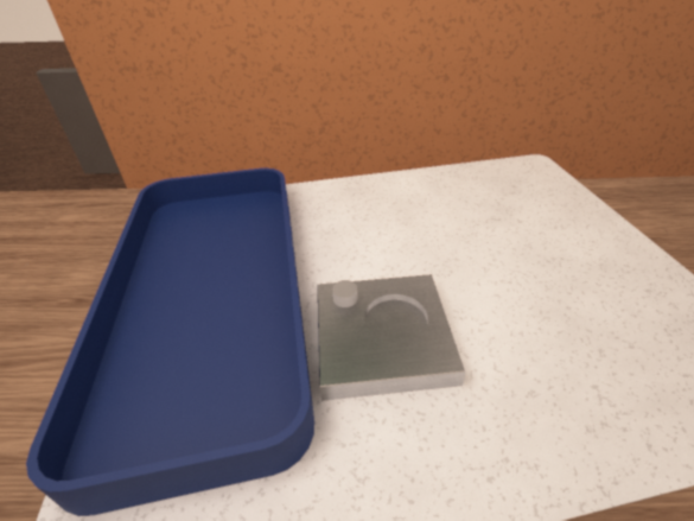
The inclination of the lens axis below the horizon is 41 deg.
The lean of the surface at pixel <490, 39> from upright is 0 deg.
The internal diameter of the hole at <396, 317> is 4.1 cm.
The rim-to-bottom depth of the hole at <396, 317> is 0.6 cm.
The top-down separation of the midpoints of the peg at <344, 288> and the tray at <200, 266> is 10.4 cm.
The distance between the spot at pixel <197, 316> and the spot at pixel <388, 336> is 13.4 cm.
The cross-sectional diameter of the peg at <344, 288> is 1.7 cm.
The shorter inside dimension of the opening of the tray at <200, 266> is 12.3 cm.
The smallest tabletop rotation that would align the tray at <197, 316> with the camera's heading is 8 deg.
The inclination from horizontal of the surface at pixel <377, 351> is 0 deg.
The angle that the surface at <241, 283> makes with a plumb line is 90 deg.
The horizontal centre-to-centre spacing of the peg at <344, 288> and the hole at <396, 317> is 3.8 cm.
